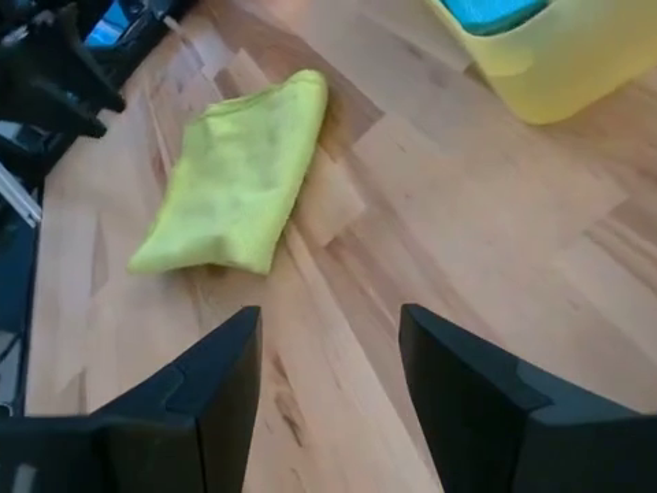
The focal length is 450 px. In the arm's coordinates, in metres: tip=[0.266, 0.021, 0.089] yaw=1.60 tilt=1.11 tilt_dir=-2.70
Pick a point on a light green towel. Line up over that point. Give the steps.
Light green towel: pixel (251, 137)
Where the gripper would land: (481, 410)
Offset right in the picture ≈ -0.112 m
Offset up in the picture ≈ 0.208 m
Picture right, in the arm's axes = (cos(yaw), sin(yaw)) = (cos(1.60), sin(1.60)) = (-0.029, 1.000)
Picture up, in the arm's axes = (-sin(yaw), cos(yaw)) = (-1.000, -0.029)
Move = offset right · picture right + offset up · picture up = -0.112 · (-0.029, 1.000) + 0.208 · (-1.000, -0.029) = (-0.205, -0.118) m
Goal = tip + move = (0.266, 0.021) + (-0.205, -0.118) = (0.061, -0.097) m
Distance to move = √((-0.205)² + (-0.118)²) = 0.237 m
Lined up already (within 0.02 m)? 0.237 ≥ 0.02, so no
